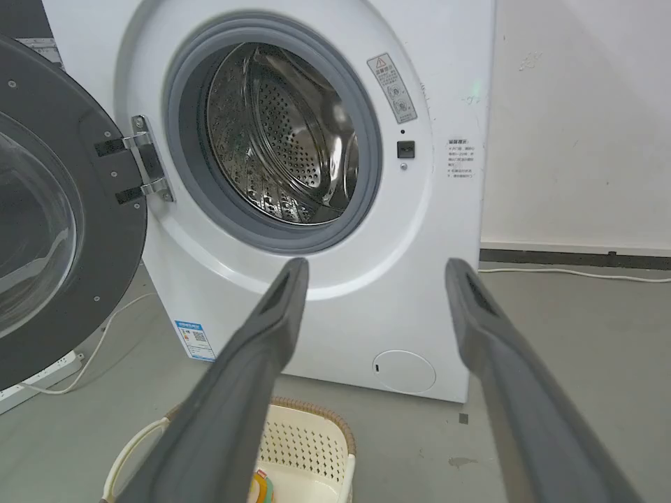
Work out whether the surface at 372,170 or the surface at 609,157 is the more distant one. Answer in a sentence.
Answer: Depth comparison of the surface at 372,170 and the surface at 609,157: the farther is the surface at 609,157.
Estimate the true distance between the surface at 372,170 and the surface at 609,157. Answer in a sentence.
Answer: Going straight from the surface at 372,170 to the surface at 609,157 covers 0.708 m.
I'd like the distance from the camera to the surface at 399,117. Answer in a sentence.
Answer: The surface at 399,117 is at a depth of 0.413 m.
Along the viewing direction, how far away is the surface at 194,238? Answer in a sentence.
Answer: The surface at 194,238 sits 0.634 m from the camera.
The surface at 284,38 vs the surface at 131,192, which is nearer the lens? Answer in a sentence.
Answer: Of the surface at 284,38 and the surface at 131,192, the camera is closer to the surface at 284,38.
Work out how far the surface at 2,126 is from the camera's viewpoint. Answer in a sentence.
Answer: The surface at 2,126 lies at roughly 0.409 m from the camera.
